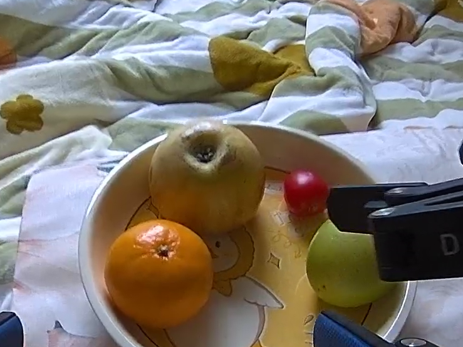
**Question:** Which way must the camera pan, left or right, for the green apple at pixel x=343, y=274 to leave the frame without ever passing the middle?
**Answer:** left

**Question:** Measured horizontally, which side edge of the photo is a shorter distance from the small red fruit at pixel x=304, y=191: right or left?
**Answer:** right

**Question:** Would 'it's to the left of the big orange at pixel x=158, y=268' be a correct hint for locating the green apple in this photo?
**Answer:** no

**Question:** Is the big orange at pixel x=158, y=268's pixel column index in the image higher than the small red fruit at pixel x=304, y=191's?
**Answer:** no

